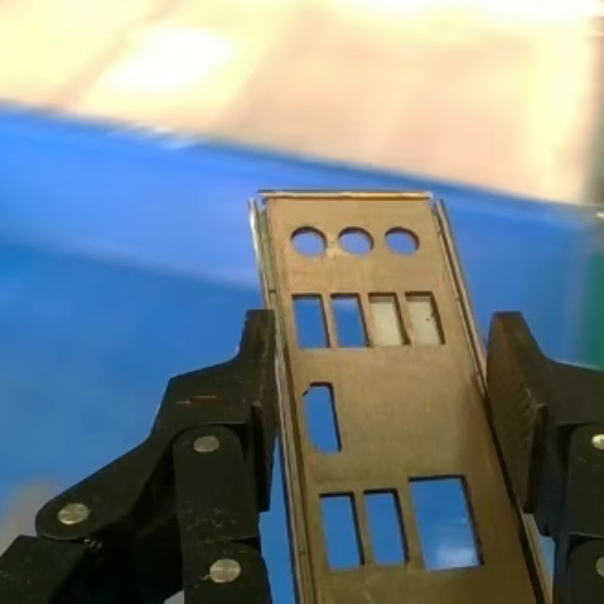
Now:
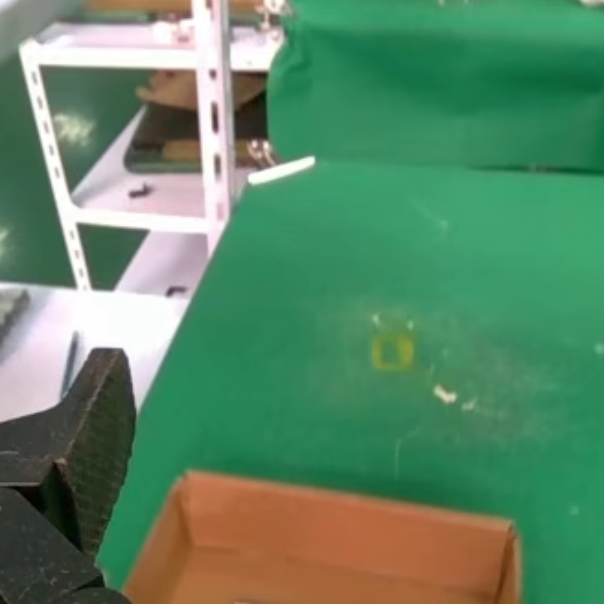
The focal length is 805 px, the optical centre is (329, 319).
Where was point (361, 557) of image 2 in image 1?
out of view
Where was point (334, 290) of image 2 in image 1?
out of view
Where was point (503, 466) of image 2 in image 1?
out of view
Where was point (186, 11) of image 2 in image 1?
hidden
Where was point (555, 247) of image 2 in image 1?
out of view
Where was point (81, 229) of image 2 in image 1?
hidden
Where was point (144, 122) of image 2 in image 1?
hidden
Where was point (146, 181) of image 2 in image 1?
hidden
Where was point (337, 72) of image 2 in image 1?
out of view
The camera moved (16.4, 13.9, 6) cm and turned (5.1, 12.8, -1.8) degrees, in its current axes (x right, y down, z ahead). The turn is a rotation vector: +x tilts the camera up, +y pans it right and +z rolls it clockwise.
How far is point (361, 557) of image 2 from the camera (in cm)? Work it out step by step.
Same point in image 1: out of view, so can't triangulate
Depth by eye: about 42.5 cm
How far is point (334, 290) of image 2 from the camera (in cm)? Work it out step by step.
Same point in image 1: out of view, so can't triangulate
Depth by eye: about 63.1 cm
